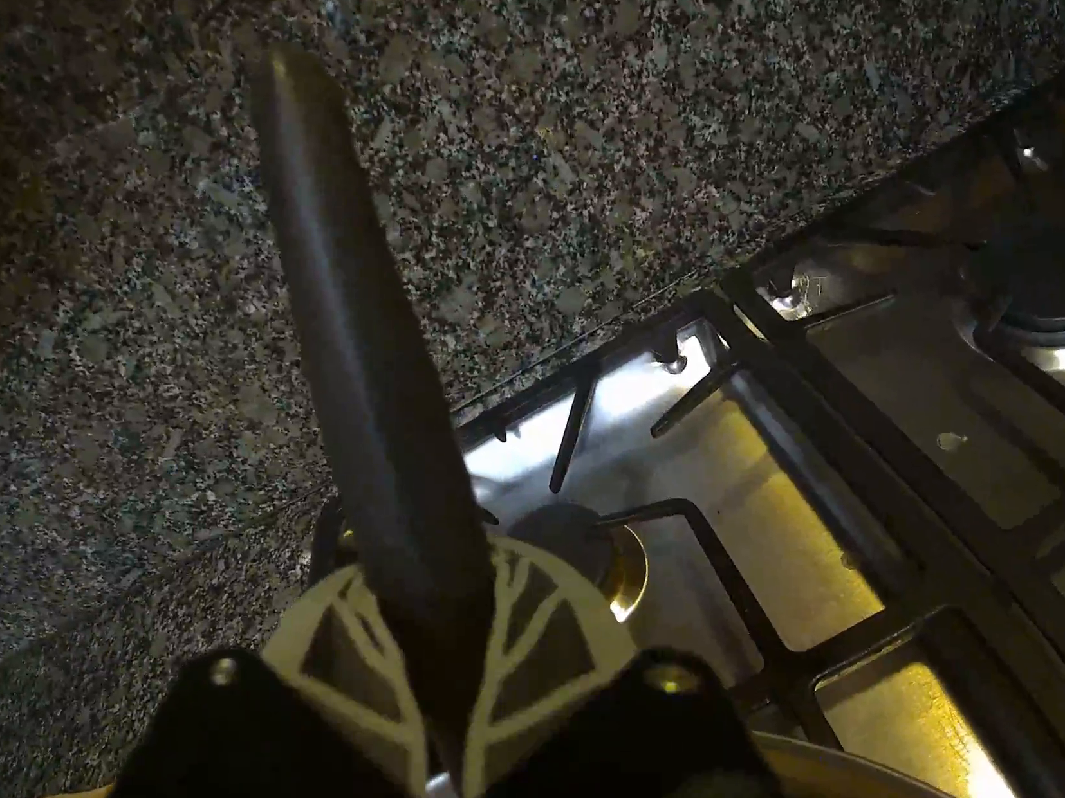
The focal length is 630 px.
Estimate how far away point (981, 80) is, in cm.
40.0
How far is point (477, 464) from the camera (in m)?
0.40
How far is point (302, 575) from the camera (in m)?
0.45
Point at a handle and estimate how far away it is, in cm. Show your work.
Pixel: (378, 397)
Edges: (319, 422), (440, 385)
Span in pixels = √((440 − 319)² + (422 − 385)²) = 127 px
Actual span ≈ 2.1 cm
Depth = focal length × actual span ÷ span in pixels = 630 × 2.1 ÷ 127 = 10.4 cm
